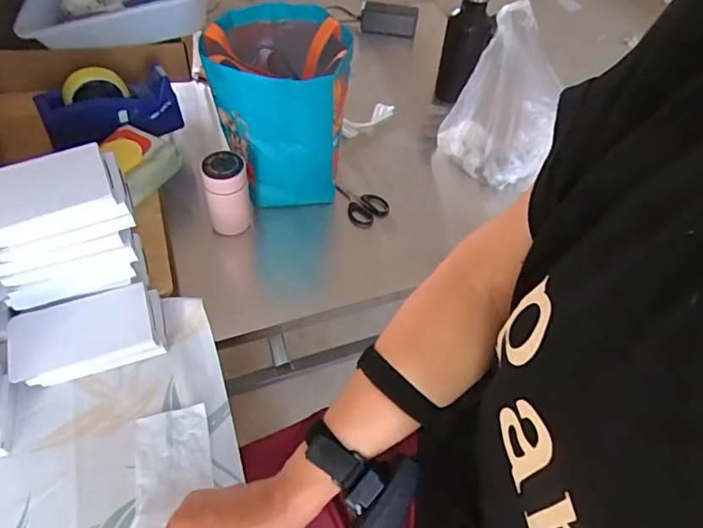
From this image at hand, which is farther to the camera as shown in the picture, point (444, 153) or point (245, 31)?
point (444, 153)

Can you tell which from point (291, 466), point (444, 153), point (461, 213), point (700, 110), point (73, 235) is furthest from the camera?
point (444, 153)

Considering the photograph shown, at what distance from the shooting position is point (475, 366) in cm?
40.4

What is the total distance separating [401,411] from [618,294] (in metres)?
0.21

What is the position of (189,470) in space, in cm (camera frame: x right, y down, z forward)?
(-17.0, 21.4, 53.3)

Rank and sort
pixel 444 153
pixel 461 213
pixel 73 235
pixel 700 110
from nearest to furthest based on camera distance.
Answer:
pixel 700 110, pixel 73 235, pixel 461 213, pixel 444 153

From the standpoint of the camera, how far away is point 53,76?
35.81 inches

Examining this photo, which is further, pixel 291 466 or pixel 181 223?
pixel 181 223

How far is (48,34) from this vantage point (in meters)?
0.84

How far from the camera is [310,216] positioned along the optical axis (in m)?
0.84

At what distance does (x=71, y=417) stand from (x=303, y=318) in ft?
1.02

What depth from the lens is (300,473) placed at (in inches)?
15.31

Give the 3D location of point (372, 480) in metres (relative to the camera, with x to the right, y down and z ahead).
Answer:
(0.015, 0.161, 0.389)

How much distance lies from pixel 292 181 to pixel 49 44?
519mm

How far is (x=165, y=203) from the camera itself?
2.560 feet

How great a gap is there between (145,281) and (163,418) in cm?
19.0

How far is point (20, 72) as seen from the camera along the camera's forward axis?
880 mm

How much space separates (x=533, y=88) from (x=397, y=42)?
0.50 meters

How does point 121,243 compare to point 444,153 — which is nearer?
point 121,243

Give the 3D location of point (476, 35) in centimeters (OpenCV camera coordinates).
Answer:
(23.8, -43.8, 95.5)

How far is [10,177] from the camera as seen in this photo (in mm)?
527

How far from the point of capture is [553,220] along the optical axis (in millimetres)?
295

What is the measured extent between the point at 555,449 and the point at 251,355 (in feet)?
2.28
